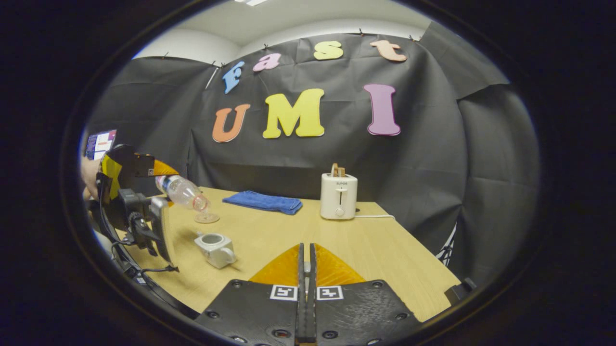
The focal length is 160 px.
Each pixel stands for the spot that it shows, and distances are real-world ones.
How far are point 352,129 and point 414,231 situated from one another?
0.64 metres

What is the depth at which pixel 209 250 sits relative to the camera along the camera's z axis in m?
0.18

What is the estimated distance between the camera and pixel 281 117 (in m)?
0.78

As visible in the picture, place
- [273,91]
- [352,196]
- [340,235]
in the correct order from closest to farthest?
[340,235] < [352,196] < [273,91]

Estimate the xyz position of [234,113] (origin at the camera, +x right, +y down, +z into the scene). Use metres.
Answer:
(-0.518, -0.500, 0.876)

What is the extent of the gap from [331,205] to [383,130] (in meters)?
0.43

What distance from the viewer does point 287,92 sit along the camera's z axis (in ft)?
2.48

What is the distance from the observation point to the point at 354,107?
0.63 m

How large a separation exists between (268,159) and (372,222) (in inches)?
24.28

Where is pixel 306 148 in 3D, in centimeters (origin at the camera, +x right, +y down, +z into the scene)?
(-1.3, -15.8, 73.9)

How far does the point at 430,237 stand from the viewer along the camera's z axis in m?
0.53

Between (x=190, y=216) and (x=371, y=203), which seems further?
(x=371, y=203)

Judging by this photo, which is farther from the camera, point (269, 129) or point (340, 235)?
point (269, 129)

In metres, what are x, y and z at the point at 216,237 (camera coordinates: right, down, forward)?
(-0.173, 0.127, 0.228)

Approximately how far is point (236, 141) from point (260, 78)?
545mm

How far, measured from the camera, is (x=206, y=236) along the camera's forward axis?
0.22m

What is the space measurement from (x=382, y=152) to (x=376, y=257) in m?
0.52

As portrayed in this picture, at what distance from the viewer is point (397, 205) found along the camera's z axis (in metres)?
0.63

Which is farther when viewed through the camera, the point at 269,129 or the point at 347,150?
the point at 269,129

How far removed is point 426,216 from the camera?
0.55 metres

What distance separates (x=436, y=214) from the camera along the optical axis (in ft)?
1.72

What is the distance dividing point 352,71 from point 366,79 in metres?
0.10

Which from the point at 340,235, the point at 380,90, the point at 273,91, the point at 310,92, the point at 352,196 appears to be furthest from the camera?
the point at 273,91
